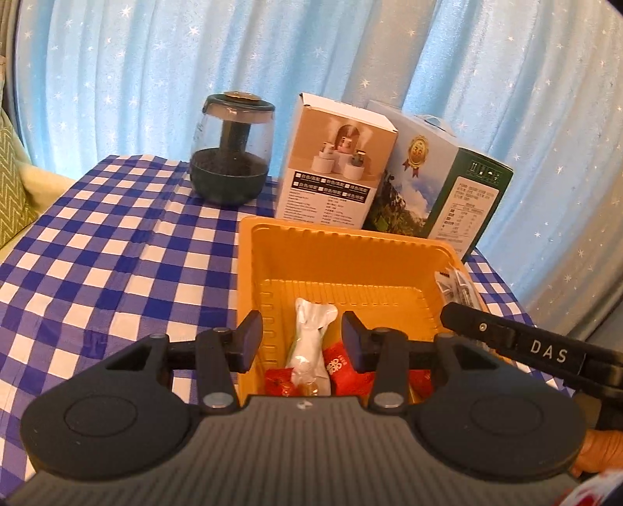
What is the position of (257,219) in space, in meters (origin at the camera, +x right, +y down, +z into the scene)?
(-0.047, -0.027, 0.292)

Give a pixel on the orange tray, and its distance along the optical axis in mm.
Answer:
[312,249], 316 mm

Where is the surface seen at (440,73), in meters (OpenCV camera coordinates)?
(0.325, -0.410, 0.543)

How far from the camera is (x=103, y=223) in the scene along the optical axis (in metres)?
0.33

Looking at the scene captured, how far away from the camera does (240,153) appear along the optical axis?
42.6 centimetres

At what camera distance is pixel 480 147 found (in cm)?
57.5

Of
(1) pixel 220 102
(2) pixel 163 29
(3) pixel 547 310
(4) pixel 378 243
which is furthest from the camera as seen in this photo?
(3) pixel 547 310

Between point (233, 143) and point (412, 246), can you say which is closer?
point (412, 246)

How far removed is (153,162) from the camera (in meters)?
0.50

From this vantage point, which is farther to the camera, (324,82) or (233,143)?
(324,82)

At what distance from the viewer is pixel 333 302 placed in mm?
325

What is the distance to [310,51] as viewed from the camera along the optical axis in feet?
1.91

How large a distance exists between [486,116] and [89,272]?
787mm

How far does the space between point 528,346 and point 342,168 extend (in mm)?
326

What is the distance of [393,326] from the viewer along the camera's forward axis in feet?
1.04

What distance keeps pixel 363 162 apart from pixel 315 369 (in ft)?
0.90

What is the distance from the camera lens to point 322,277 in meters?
0.34

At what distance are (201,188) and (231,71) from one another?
1.162 feet
